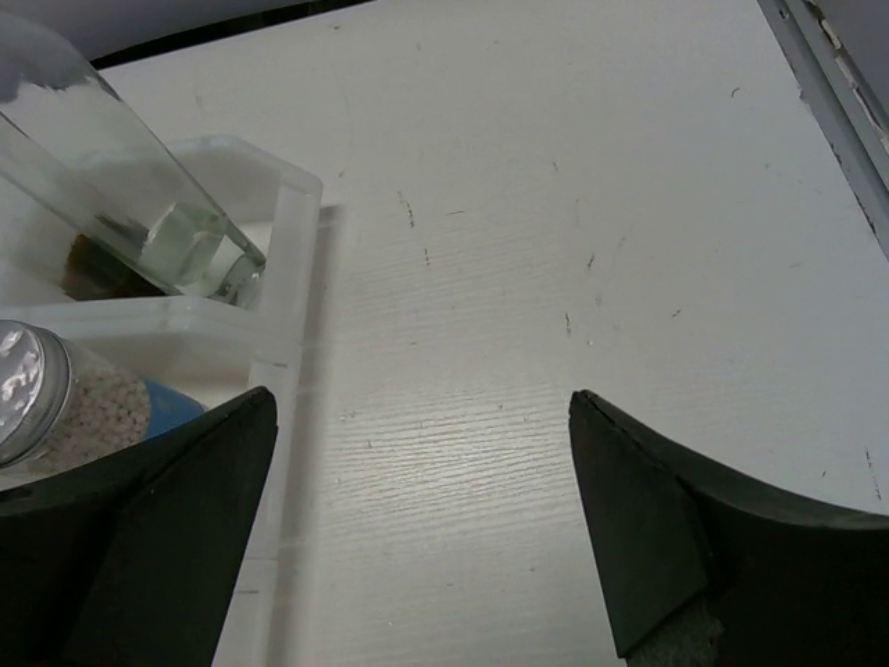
Projected onto the approach axis, the distance from the fingertips to the white-lidded jar comes to 3 cm.
Relative to my fingers, the white-lidded jar is on my left.
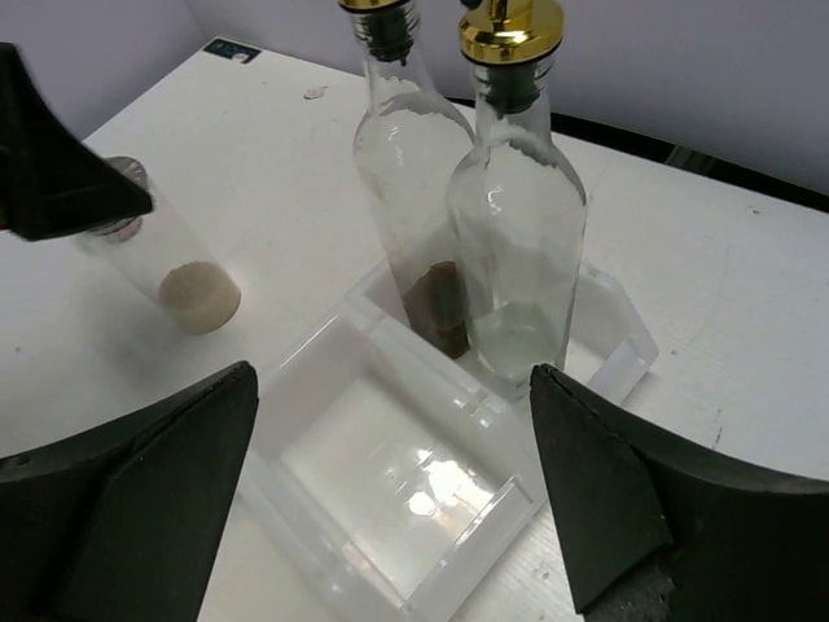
Projected onto the approach axis, the distance from the fingertips to the white-lidded jar at (153, 249) comes to 20 cm.
Relative to my fingers, the gold pourer at (505, 31) is on my right.
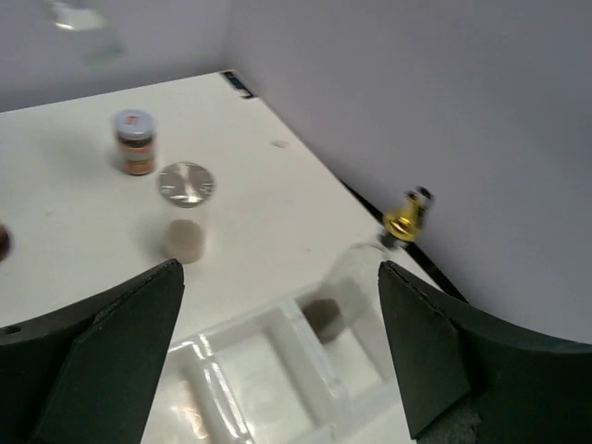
Projected onto the approach axis, the distance from the fingertips to the white-lidded jar at (186, 184) comes to 24 cm.
Relative to my fingers, the white-lidded jar at (186, 184) is on my left.
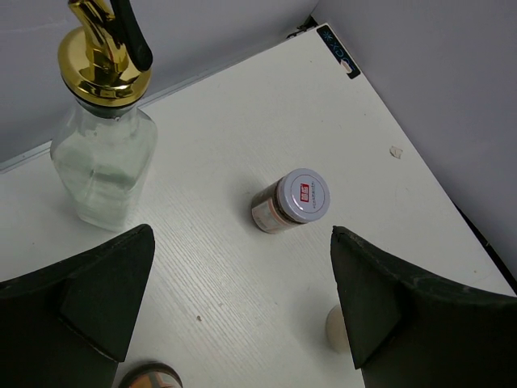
Projected onto the approach axis, the distance from the fingertips to the small white-lidded jar at (296, 200) comes to 14 cm.
Relative to my fingers, the small white-lidded jar at (296, 200) is on my right.
